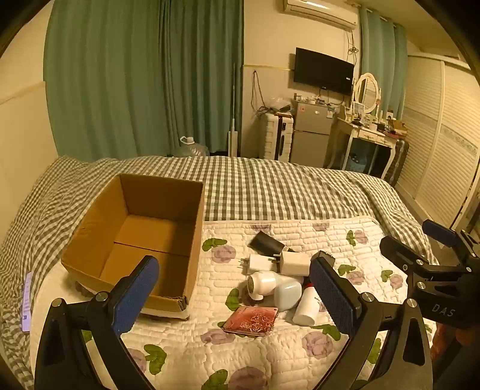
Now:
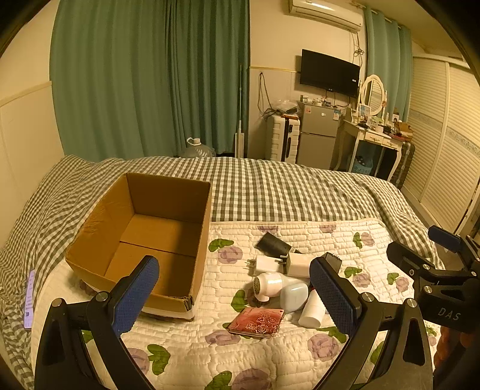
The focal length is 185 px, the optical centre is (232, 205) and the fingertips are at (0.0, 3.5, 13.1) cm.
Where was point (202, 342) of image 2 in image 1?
[197, 341]
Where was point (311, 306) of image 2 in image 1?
[305, 304]
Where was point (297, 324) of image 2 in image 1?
[291, 322]
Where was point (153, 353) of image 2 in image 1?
[149, 353]
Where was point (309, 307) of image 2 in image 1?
[303, 305]
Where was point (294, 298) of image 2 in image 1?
[288, 296]
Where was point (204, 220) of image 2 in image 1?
[197, 220]
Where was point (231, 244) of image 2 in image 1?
[224, 244]
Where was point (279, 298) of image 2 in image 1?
[272, 297]
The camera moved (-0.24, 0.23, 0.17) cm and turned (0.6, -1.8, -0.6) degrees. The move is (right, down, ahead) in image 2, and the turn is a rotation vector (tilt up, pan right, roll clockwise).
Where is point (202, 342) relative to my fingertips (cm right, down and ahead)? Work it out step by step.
Same point in image 1: (197, 341)
Lens distortion: too large to triangulate
Depth ~ 19.4 cm
Right of the camera ~ -4.1 cm
Down from the camera ~ 18.1 cm
From the fingertips = (right, down, depth) - fingertips = (-4.1, 18.1, 19.4) - (0.0, 3.5, 13.1) = (-4.1, 14.6, 6.3) cm
Between the fingers? no
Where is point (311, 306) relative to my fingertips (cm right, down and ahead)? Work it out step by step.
Same point in image 1: (305, 304)
Lens distortion: too large to triangulate
Depth ~ 22.9 cm
Right of the camera ~ 11.8 cm
Down from the camera ~ 15.2 cm
From the fingertips = (right, down, depth) - fingertips = (11.8, 15.2, 22.9) - (0.0, 3.5, 13.1) = (11.8, 11.7, 9.8) cm
Between the fingers? no
